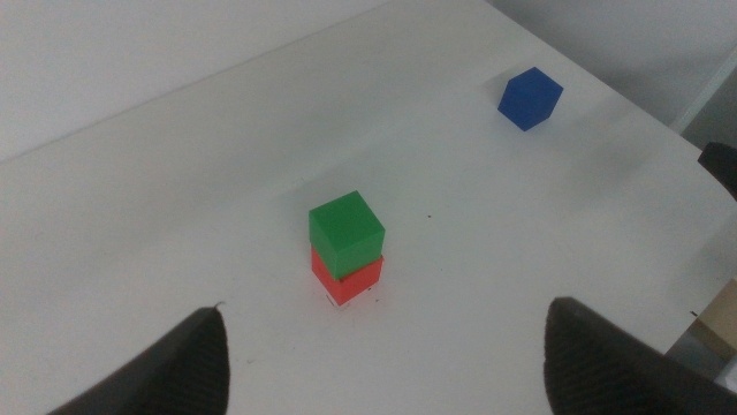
Looking at this image, is the green cube at <347, 229> too wide for a gripper whose fingers open to 10cm? Return JSON.

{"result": false}

Across the image, toward the blue cube at <533, 91>, which way does the green cube at <347, 229> need to go? Left or right? Return JSON.

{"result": "right"}

To drag the blue cube at <533, 91> across to the green cube at <347, 229>, does it go up or down in the image? Return JSON.

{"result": "down"}

